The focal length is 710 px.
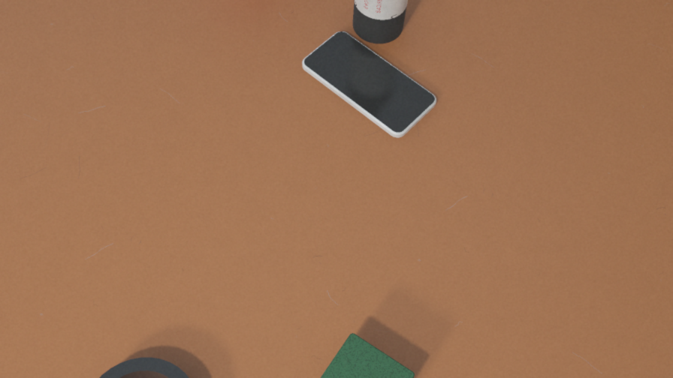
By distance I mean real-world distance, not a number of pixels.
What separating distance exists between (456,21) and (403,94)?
0.446ft

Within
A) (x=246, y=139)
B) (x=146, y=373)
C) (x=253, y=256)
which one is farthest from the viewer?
(x=246, y=139)

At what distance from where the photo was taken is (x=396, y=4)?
77.2 cm

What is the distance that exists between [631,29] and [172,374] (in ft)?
2.128

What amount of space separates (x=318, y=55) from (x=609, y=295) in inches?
15.59

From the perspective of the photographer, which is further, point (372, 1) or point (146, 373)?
point (372, 1)

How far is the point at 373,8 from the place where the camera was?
77.5 cm

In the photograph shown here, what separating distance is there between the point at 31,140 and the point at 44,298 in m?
0.180

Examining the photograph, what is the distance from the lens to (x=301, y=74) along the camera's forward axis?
0.797 m

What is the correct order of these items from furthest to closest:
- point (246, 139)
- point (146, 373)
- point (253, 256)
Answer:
1. point (246, 139)
2. point (253, 256)
3. point (146, 373)

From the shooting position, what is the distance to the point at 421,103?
2.534 feet

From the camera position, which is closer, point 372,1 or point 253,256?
point 253,256

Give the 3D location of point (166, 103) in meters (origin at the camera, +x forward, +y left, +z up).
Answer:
(0.771, 0.184, 0.092)

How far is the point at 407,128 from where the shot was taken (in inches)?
29.77

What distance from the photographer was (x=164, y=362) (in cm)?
60.8

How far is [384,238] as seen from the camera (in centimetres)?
70.0

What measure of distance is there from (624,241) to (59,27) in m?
0.660

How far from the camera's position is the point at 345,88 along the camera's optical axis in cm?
77.9

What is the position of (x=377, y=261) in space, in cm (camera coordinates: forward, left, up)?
(68.7, -4.0, -7.0)

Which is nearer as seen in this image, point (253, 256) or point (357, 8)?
point (253, 256)

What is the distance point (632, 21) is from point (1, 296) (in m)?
0.756

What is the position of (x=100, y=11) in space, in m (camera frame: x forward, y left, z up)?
(0.833, 0.277, 0.208)

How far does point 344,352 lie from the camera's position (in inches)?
23.69
